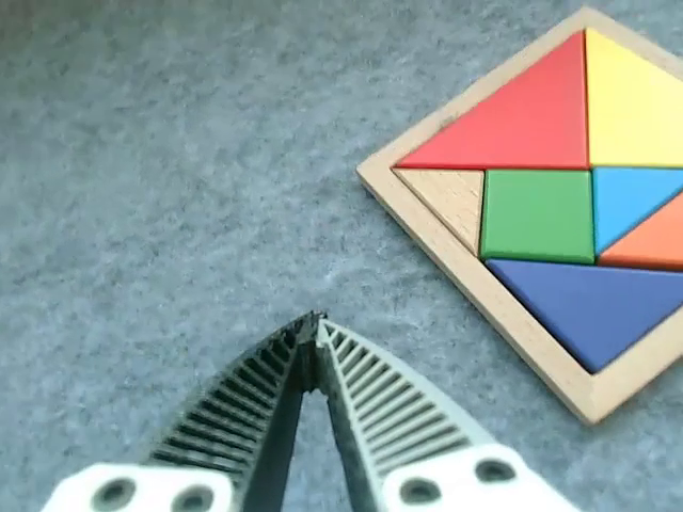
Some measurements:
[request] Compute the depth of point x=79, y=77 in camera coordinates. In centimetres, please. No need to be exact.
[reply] I'd estimate 26 cm.
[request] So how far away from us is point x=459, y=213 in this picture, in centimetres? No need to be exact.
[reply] Approximately 17 cm.
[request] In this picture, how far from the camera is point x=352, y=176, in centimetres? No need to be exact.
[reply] About 20 cm from the camera.
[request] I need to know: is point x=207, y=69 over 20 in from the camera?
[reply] nope
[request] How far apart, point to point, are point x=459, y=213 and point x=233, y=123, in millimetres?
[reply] That's roughly 117 mm.
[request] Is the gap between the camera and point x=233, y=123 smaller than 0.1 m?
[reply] nope
